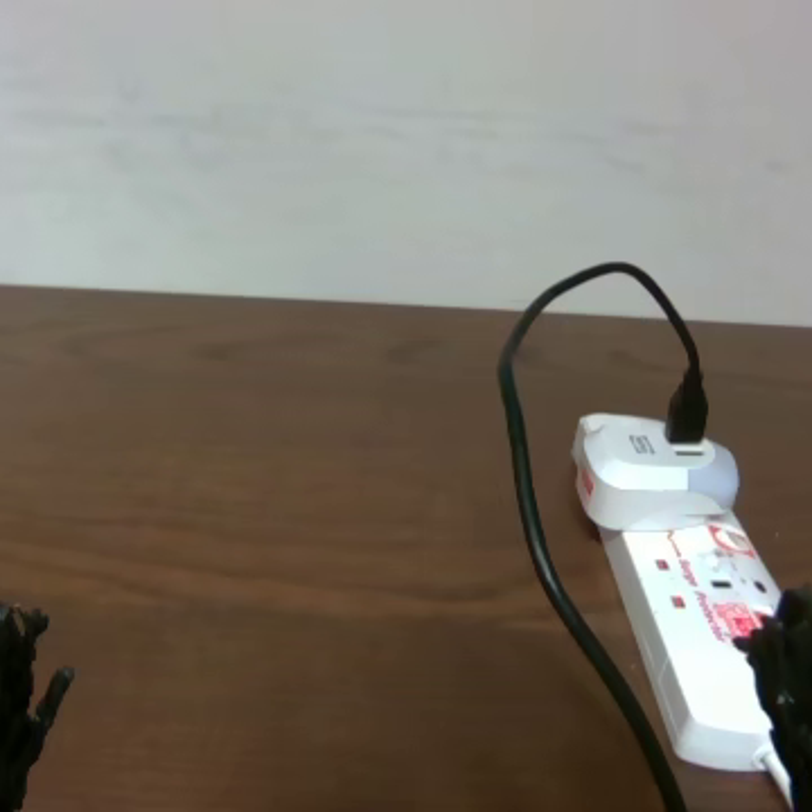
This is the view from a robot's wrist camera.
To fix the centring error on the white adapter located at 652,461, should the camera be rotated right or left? right
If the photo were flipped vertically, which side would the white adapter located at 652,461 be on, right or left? right
